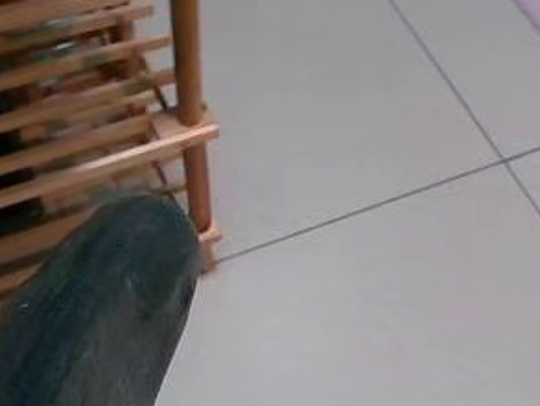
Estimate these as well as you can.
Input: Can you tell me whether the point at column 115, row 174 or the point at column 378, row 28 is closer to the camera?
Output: the point at column 115, row 174
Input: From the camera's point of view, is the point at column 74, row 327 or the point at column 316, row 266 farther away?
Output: the point at column 316, row 266
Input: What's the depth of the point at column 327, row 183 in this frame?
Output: 903 millimeters
